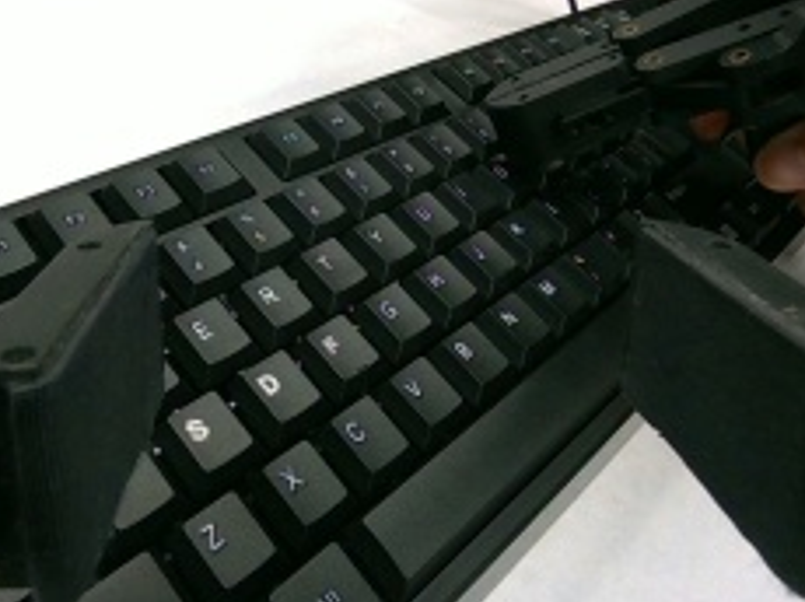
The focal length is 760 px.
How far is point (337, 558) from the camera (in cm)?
14.3
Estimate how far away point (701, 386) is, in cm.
8.4
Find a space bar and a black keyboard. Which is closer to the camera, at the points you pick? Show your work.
Space bar: pixel (432, 516), depth ≈ 15.5 cm
Black keyboard: pixel (390, 288), depth ≈ 19.1 cm
Depths: 15.5 < 19.1
Closer: space bar
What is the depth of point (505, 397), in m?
0.182
